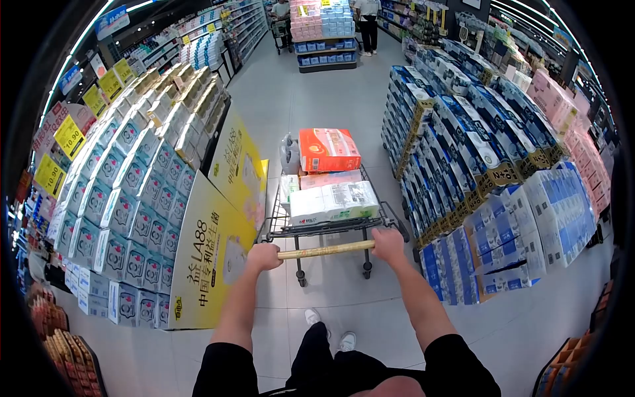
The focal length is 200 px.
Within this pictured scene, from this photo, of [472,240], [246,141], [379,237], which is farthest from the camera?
[246,141]

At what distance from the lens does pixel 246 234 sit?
158.0 cm

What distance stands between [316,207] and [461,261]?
0.762m

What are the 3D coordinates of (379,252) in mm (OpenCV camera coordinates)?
(185, 159, 570)

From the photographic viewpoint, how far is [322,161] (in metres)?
0.958

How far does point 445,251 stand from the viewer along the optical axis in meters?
0.940

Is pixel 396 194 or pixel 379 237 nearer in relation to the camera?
pixel 379 237

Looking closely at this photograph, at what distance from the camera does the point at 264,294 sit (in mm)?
1426

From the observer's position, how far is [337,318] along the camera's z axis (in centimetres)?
134.4

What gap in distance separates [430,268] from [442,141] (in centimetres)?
80.4

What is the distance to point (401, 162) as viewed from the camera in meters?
1.505

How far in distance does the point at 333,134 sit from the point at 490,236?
3.082ft

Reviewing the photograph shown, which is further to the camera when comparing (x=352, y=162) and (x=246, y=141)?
(x=246, y=141)

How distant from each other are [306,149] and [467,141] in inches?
30.34

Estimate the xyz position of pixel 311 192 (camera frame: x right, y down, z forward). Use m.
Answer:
(-0.025, -0.028, 0.869)

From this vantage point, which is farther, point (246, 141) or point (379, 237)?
point (246, 141)

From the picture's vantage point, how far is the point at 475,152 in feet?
2.131

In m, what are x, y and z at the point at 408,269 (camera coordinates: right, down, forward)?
(0.220, 0.169, 0.433)

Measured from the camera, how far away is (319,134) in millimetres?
1075

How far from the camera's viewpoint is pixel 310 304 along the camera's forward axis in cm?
140.6

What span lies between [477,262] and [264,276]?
4.702 ft

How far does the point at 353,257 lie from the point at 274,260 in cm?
105.7

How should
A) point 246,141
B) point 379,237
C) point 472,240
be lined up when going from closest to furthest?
point 379,237, point 472,240, point 246,141
